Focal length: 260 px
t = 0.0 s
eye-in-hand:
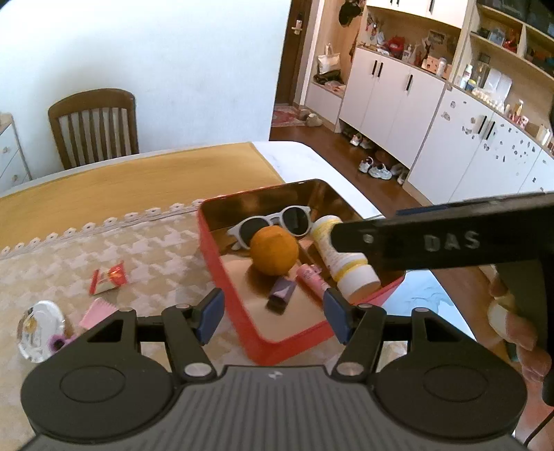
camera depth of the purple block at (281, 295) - 256 millimeters
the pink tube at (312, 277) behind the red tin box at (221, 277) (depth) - 40 millimeters
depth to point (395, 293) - 309 millimeters
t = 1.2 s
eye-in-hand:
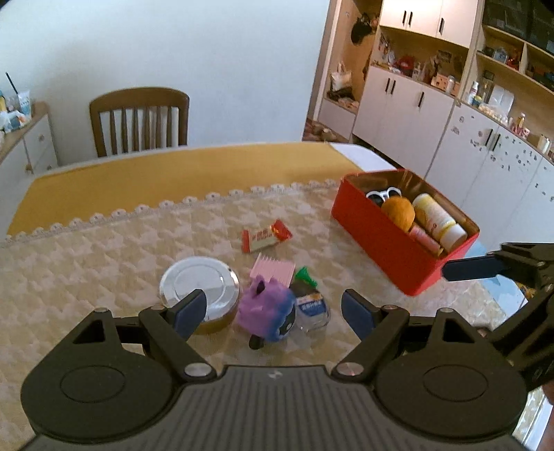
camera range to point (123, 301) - 220 millimeters
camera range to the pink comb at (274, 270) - 274 millimeters
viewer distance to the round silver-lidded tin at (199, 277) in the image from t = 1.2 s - 232 millimeters
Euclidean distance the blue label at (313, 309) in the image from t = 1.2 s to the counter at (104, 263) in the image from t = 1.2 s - 234 millimeters
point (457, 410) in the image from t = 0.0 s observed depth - 36 millimeters
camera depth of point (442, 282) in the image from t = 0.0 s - 1303 millimeters
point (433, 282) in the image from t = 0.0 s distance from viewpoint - 332 millimeters
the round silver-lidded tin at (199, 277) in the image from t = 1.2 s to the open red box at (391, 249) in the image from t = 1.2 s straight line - 219 millimeters
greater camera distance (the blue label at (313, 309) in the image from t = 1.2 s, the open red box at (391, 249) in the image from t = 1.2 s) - the open red box
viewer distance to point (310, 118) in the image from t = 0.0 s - 2536 millimeters
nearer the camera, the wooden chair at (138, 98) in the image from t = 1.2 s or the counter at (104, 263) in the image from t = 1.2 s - the counter
